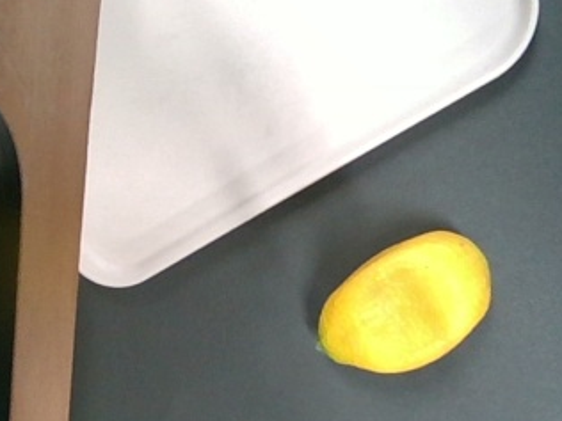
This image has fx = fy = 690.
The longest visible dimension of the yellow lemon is 0.079 m.
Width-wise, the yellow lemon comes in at 0.053 m.
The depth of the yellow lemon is 0.302 m.
